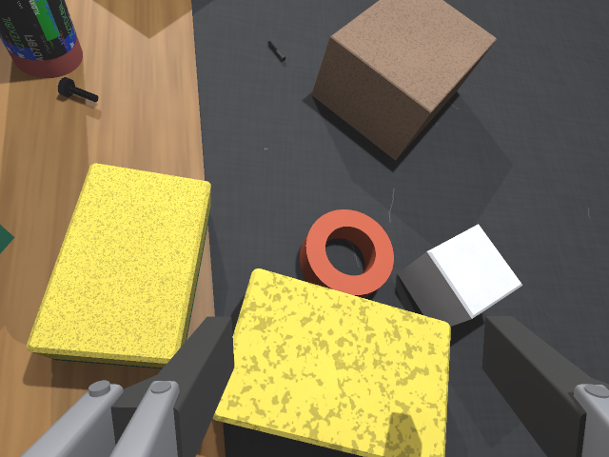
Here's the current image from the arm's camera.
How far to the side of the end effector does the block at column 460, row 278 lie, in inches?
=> 2.5in to the right
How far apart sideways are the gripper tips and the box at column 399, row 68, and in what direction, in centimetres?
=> 3.7cm to the right
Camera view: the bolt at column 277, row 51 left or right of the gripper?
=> left
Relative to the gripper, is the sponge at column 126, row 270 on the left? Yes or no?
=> yes
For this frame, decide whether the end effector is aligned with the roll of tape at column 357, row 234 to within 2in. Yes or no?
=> yes
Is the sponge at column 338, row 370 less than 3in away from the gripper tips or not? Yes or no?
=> yes
